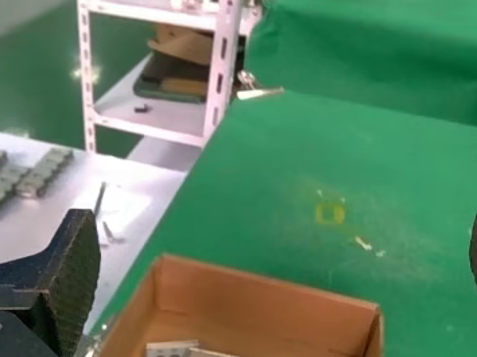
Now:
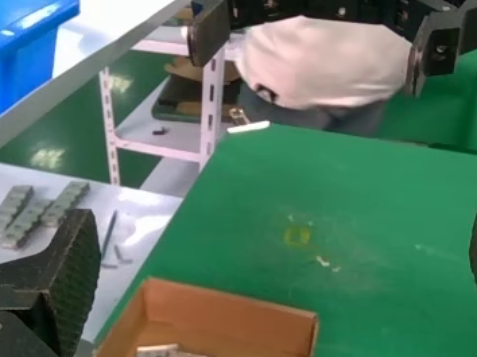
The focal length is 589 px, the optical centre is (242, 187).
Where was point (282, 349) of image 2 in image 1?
[331, 348]
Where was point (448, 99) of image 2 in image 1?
[464, 81]
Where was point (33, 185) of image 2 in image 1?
[6, 150]
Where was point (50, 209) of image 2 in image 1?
[27, 178]
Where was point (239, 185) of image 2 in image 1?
[255, 154]
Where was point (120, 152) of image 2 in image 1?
[98, 129]
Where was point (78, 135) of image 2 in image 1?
[51, 112]
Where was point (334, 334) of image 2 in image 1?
[390, 331]
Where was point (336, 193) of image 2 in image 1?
[368, 168]
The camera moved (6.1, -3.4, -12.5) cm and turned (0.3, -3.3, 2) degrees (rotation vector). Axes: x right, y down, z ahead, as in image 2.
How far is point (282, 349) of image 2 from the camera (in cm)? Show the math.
In image 1: (331, 348)
Lens distortion: small
Corrected for the turn = (331, 348) rotated by (-0.3, 3.3, -2) degrees = (372, 349)
Shift in x = 372 - 282 = 90 px
Pixels from centre = 372 - 242 = 130 px
Depth = (focal length * move right - pixels from centre * move ahead) / shift = (589 * 6.1 - 130 * (-12.5)) / 90 = (3592.9 - (-1625)) / 90 = 5217.9 / 90 = 58.0 cm
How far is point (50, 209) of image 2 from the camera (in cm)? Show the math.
In image 1: (27, 178)
Lens distortion: small
Corrected for the turn = (27, 178) rotated by (-0.3, 3.3, -2) degrees = (65, 188)
Shift in y = 188 - 209 = -21 px
Pixels from centre = 188 - 187 = 1 px
Depth = (focal length * move down - pixels from centre * move ahead) / shift = (589 * (-3.4) - 1 * (-12.5)) / (-21) = (-2002.6 - (-12.5)) / (-21) = -1990.1 / (-21) = 94.8 cm
